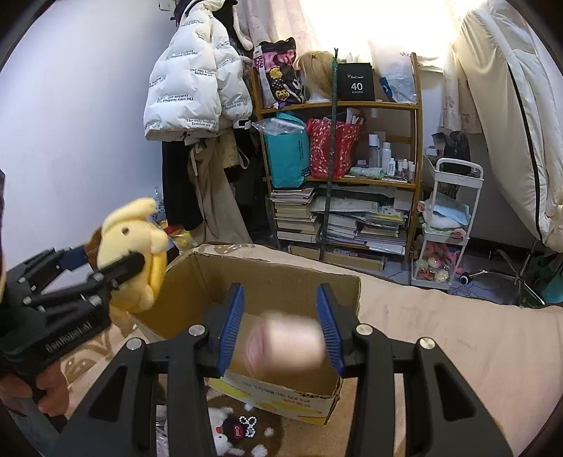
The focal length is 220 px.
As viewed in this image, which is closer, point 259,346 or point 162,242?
point 162,242

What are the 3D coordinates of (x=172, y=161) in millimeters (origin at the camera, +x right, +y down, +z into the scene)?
(-499, -334, 874)

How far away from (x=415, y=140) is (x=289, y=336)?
0.98 metres

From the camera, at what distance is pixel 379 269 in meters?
0.97

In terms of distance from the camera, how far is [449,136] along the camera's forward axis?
0.51m

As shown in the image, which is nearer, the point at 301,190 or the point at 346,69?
the point at 346,69

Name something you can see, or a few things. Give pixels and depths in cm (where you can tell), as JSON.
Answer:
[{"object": "beige patterned blanket", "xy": [440, 334], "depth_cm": 23.7}, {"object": "box", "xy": [267, 280], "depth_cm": 28.3}, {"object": "pink swirl plush", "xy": [285, 347], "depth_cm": 27.1}, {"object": "white cart", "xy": [447, 225], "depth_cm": 61.7}, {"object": "small white plush", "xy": [228, 432]}, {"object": "wooden shelf", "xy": [352, 179], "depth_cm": 84.9}]

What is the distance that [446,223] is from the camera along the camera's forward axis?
0.62 m

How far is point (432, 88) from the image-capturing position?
664 millimetres

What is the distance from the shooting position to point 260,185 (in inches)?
44.24

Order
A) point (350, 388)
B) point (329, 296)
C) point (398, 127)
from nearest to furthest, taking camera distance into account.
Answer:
point (329, 296) < point (350, 388) < point (398, 127)

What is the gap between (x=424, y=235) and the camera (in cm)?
68.5

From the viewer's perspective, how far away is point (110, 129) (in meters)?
0.76

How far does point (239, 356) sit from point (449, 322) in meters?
0.33

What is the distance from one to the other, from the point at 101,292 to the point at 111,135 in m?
1.14

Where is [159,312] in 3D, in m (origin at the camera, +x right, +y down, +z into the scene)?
(-0.167, 0.110, 0.253)

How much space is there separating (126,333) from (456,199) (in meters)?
1.23

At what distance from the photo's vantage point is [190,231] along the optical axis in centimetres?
106.0
